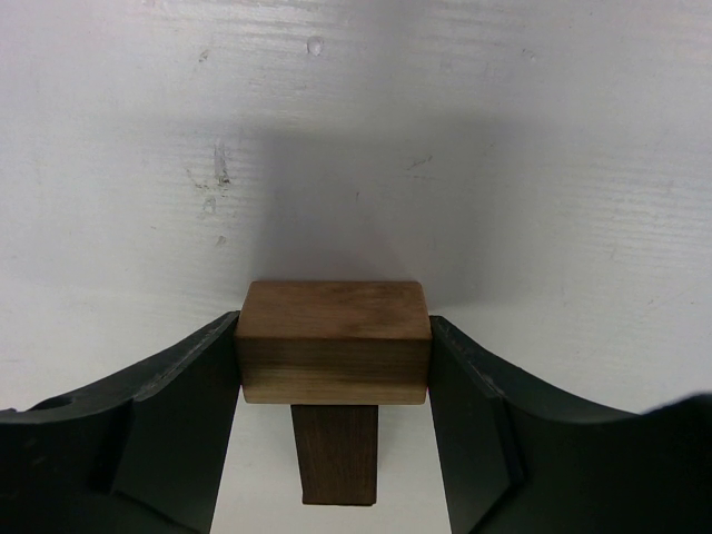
A string stretched from the spot at pixel (99,177) to the wood block tower seen at (337,454) would measure 0.123 metres.
From the viewpoint of this photo, the spot at pixel (424,88) is 0.118 metres away.
The tan block seen at (334,339) appears at a camera distance of 0.128 metres.
Between the spot at pixel (549,111) and the wood block tower seen at (337,454), the one lying at greater depth is the wood block tower seen at (337,454).
From the viewpoint of this photo, the spot at pixel (349,446) is 0.156 metres away.
In this image, the depth of the spot at pixel (437,152) is roughly 0.127 metres.
